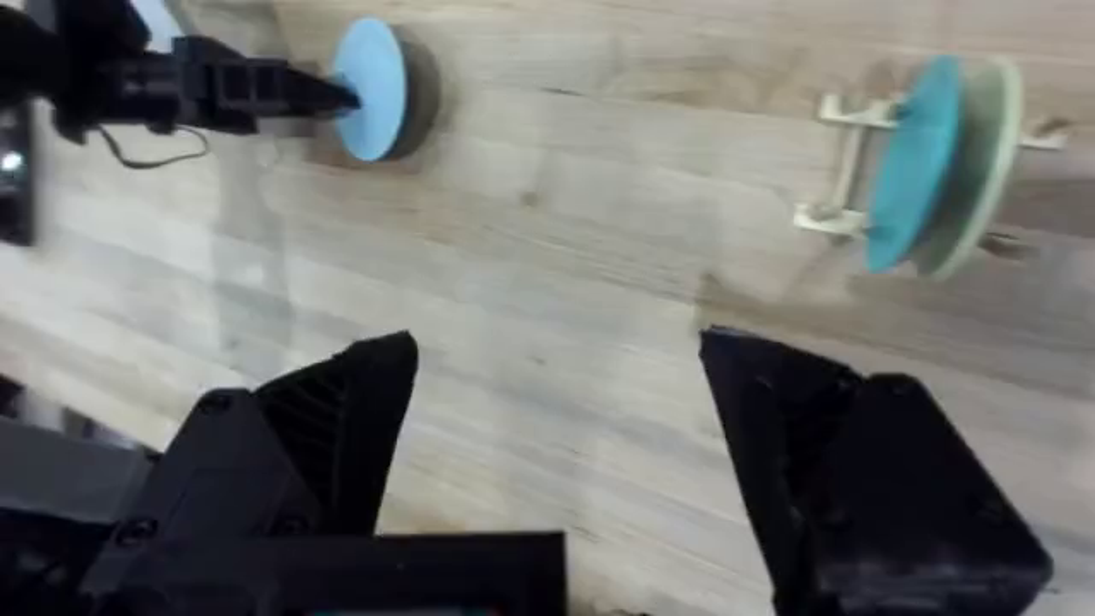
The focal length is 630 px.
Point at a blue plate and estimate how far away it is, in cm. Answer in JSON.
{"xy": [921, 148], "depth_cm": 31.2}
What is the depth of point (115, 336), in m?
0.730
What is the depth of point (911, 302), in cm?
39.3
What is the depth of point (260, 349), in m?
0.634
